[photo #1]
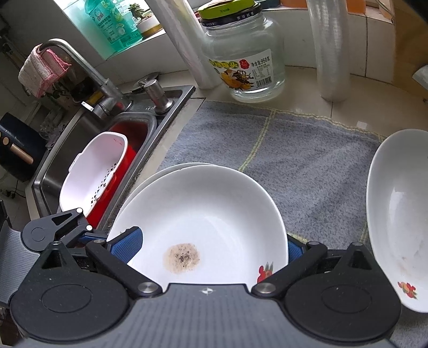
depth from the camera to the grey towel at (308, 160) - 19.2 cm
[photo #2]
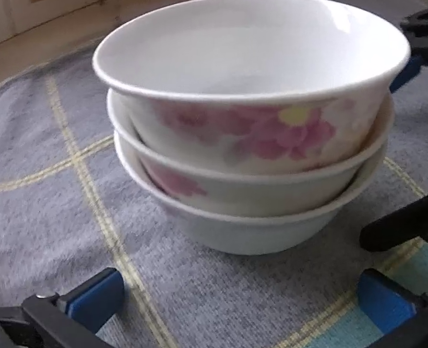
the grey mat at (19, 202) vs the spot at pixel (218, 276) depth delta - 3.2 cm
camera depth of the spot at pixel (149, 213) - 17.6 cm
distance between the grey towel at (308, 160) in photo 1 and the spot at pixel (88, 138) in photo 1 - 80.0 cm
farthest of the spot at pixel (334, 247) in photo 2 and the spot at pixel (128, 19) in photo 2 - the spot at pixel (128, 19) in photo 2
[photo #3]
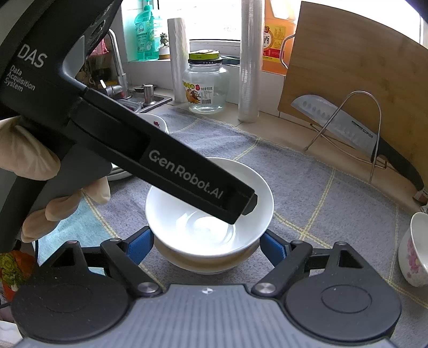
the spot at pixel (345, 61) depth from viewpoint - 23.7 cm
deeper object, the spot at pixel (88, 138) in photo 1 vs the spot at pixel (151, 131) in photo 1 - the spot at pixel (88, 138) in photo 1
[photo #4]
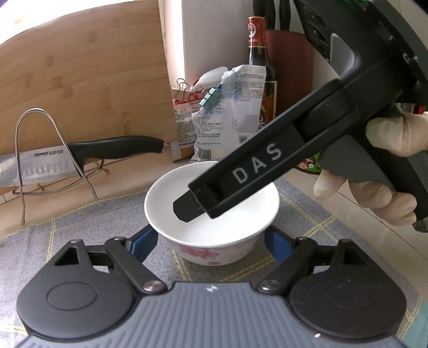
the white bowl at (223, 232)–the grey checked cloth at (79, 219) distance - 18.3 cm
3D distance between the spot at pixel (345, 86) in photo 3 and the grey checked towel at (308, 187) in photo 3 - 19.6 cm
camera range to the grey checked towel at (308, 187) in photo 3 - 27.5 cm
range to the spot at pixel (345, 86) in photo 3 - 25.3 cm
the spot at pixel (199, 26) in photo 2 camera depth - 16.0 cm
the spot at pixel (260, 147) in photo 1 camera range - 22.7 cm
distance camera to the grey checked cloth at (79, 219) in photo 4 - 21.3 cm
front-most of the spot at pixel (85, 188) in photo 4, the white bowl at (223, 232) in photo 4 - the white bowl at (223, 232) in photo 4
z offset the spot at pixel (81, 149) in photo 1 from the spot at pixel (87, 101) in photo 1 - 9.7 cm
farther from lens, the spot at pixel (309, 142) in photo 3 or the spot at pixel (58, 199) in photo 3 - the spot at pixel (309, 142) in photo 3
